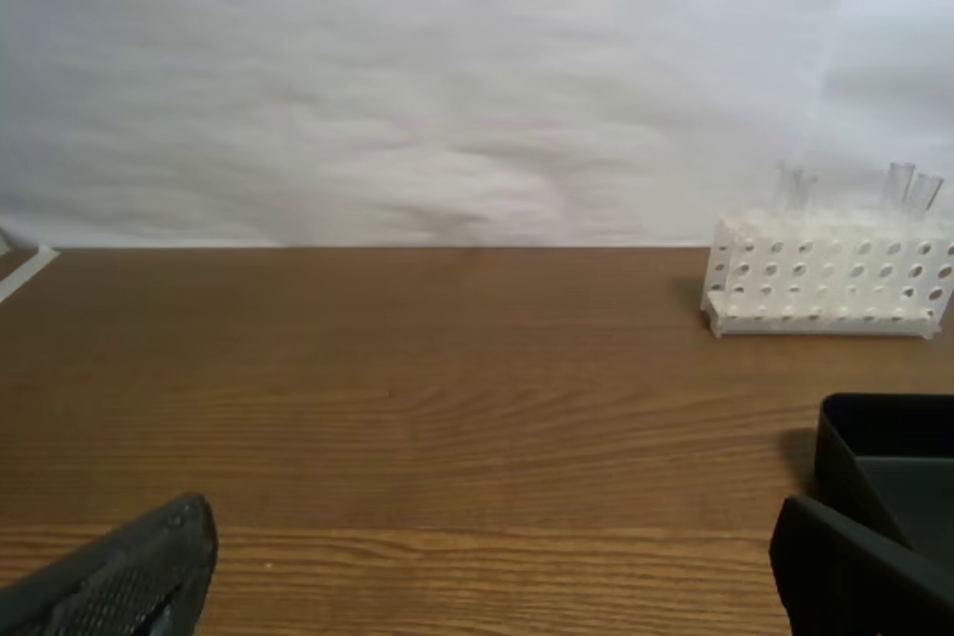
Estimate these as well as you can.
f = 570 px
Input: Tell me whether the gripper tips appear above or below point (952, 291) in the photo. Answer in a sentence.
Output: In the photo, the gripper tips are below point (952, 291).
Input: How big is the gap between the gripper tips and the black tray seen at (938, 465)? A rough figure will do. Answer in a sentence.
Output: Distance is 14 inches.
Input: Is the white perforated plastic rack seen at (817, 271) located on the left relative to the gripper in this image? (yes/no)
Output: No.
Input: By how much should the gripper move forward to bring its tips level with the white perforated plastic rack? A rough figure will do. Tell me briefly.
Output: Still 14 inches.
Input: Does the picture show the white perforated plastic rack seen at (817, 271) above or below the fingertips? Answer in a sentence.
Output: In the picture, the white perforated plastic rack seen at (817, 271) is above the fingertips.
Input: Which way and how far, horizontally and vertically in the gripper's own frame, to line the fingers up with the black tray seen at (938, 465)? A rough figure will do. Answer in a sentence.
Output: The gripper should go 10 inches to the right and 6 inches down.
